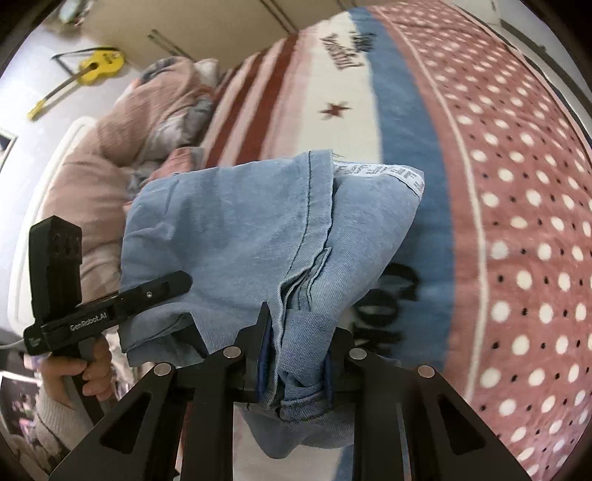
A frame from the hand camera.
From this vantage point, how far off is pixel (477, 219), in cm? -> 17.0 cm
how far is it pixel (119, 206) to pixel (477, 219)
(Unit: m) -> 0.765 m
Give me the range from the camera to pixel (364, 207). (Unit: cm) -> 11.6 cm
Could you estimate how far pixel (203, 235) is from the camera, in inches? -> 6.6 in
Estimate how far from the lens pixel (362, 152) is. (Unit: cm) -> 26.9 cm
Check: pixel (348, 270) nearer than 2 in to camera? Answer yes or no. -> no
